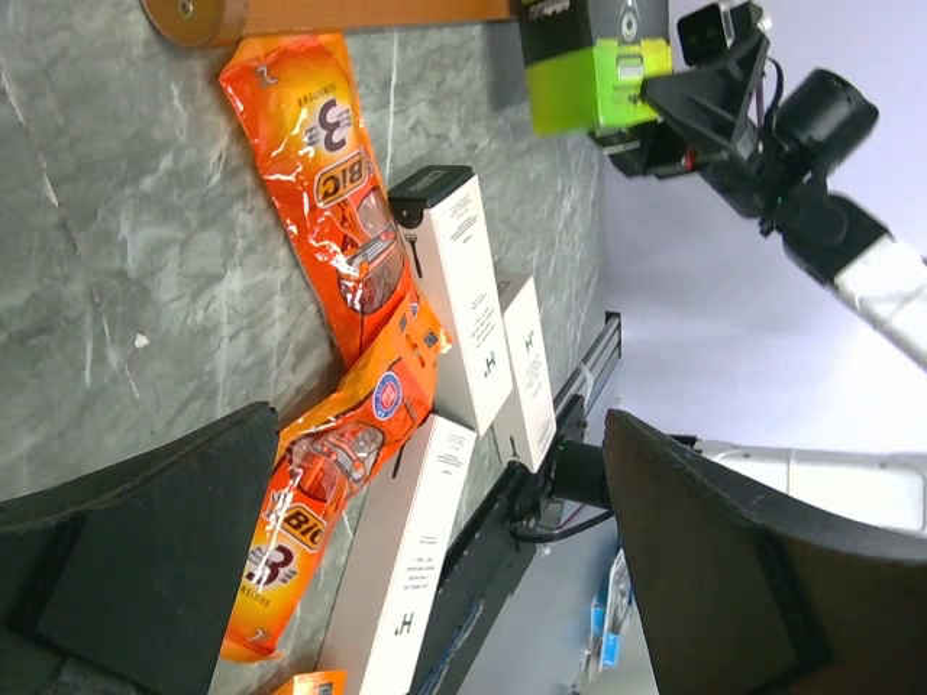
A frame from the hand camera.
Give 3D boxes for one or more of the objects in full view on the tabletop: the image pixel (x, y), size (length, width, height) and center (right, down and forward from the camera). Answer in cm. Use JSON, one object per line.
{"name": "orange razor packet", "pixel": [294, 99], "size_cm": [14.0, 6.3, 2.7], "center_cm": [-6.1, -6.6, 26.2]}

